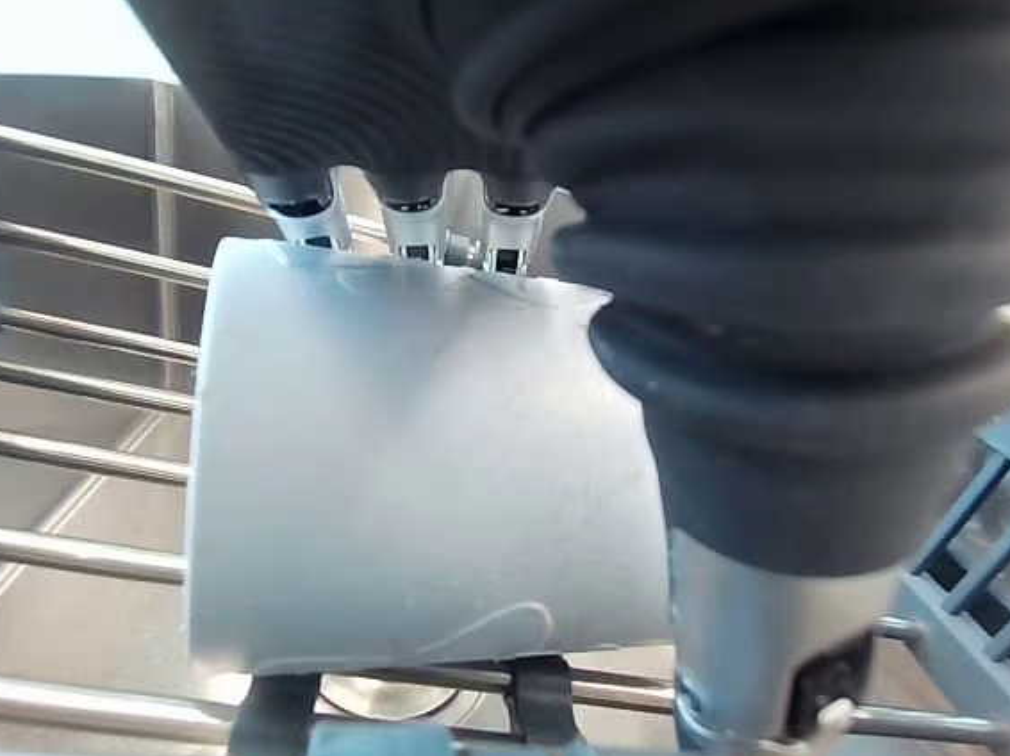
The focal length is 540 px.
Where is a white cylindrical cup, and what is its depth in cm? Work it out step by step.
Location: (414, 460)
Edges: (426, 266), (426, 662)
Apparent span = 662 - 266 = 396 px
Real span ~ 6.9 cm
Depth = focal length * real span / apparent span = 540 * 6.9 / 396 = 9.4 cm
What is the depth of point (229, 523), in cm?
8.4
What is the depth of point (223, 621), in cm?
8.7
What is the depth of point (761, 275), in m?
0.050
